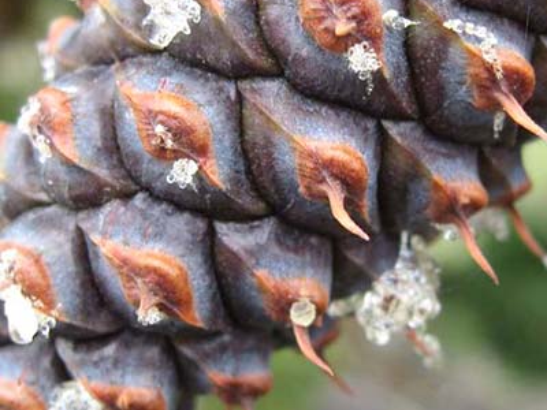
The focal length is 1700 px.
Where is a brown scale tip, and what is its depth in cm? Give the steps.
Pixel: (152, 280)
Edges: (92, 235), (203, 324)
Size in pixels = √((203 − 92)² + (324 − 235)²) = 142 px
Real size ≈ 1.1 cm
Depth = focal length × real size ÷ size in pixels = 1700 × 1.1 ÷ 142 = 13.2 cm
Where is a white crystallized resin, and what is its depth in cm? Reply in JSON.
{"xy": [399, 302], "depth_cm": 14.4}
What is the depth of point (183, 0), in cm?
13.2
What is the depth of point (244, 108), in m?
0.133
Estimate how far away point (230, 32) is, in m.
0.132
